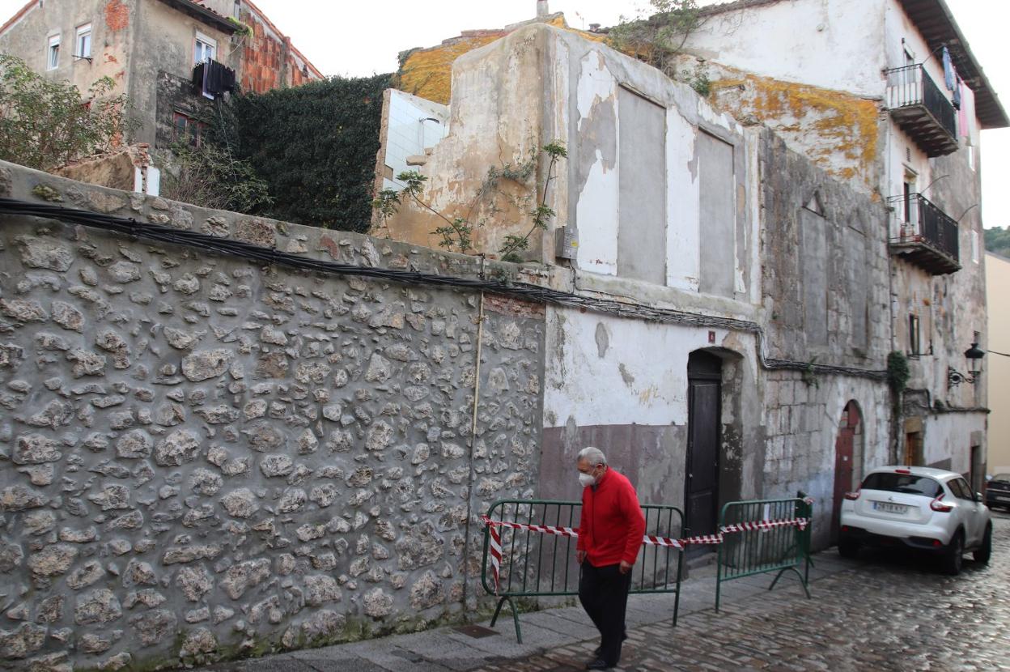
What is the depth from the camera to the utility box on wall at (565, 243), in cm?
752.7
